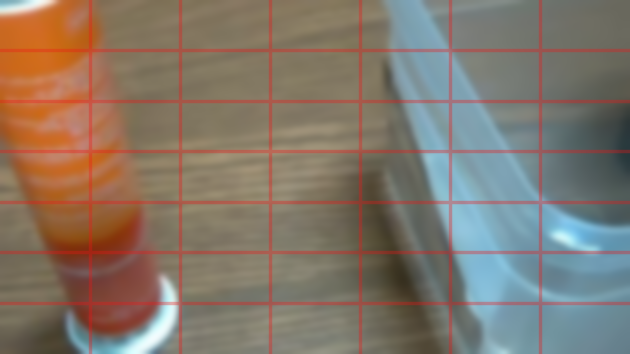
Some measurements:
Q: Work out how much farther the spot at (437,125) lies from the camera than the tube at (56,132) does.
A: Around 4cm.
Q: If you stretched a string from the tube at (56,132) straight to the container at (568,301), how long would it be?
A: Around 13cm.
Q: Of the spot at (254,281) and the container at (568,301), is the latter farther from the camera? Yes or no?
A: No.
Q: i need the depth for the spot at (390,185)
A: Around 29cm.
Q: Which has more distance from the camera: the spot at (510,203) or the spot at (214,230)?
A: The spot at (214,230).
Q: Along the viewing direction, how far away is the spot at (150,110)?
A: Around 31cm.
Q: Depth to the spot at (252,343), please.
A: Around 24cm.
